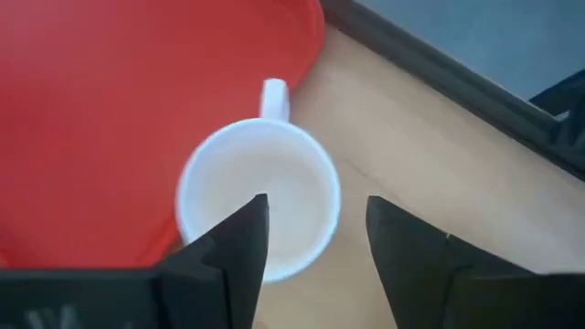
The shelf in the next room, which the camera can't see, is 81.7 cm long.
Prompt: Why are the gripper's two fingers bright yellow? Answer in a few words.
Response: They're black, not yellow

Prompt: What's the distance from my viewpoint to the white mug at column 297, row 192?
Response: Its depth is about 16.2 centimetres.

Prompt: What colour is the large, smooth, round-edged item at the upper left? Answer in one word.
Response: Red

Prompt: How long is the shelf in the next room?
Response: The shelf in the next room is 81.7 cm long.

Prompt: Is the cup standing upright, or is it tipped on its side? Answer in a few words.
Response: Standing upright

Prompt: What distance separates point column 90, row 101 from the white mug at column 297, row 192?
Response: The distance is about 23.4 centimetres.

